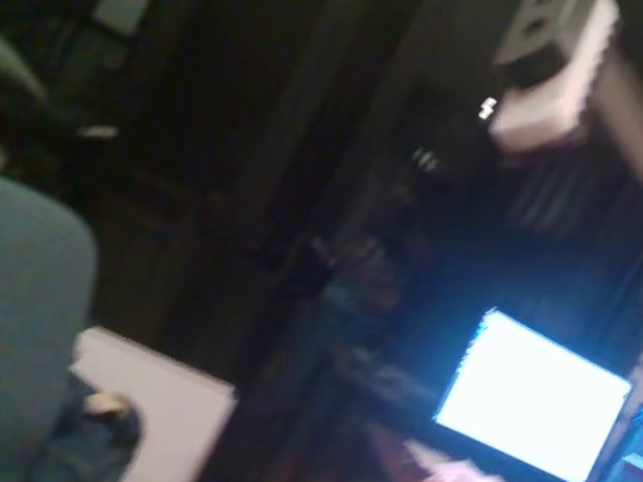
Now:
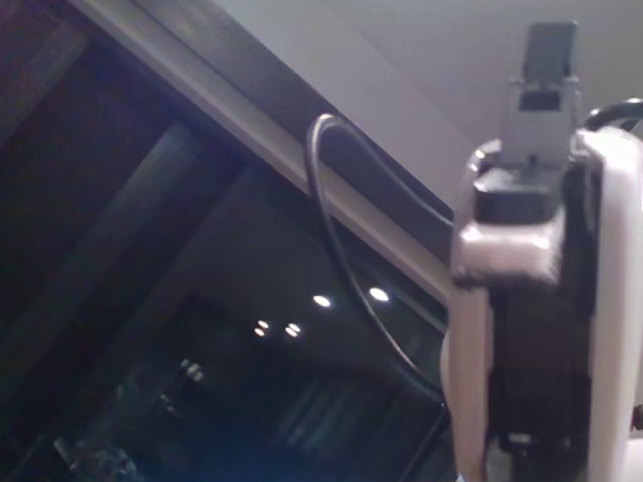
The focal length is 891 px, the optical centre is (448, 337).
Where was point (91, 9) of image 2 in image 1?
out of view
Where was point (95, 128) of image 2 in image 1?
out of view
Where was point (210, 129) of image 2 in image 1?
out of view
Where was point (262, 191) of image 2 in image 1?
out of view
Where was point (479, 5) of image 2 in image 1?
out of view
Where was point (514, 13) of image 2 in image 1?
out of view
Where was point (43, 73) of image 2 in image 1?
out of view
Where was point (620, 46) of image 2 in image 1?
out of view
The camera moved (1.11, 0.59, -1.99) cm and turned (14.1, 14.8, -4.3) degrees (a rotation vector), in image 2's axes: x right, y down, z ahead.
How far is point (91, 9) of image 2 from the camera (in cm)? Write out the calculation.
Match in image 1: out of view, so can't triangulate
Depth: about 289.0 cm
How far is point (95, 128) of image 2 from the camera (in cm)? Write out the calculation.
Match in image 1: out of view, so can't triangulate
Depth: about 310.3 cm
